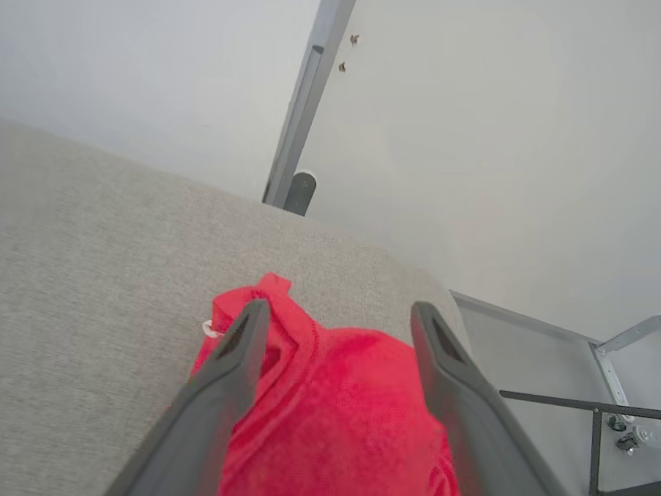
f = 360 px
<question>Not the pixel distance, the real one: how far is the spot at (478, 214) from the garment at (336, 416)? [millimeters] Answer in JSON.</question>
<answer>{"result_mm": 608}</answer>
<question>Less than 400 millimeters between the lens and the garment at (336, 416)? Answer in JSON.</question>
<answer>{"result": true}</answer>
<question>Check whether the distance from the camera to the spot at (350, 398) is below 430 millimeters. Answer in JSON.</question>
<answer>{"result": true}</answer>
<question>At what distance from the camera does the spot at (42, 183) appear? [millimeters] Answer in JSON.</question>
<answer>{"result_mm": 300}</answer>
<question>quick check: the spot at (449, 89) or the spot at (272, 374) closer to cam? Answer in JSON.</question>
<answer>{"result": "spot at (272, 374)"}</answer>
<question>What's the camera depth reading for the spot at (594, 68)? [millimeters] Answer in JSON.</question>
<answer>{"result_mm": 502}</answer>
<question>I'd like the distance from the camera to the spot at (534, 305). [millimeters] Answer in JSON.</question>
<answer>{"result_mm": 939}</answer>
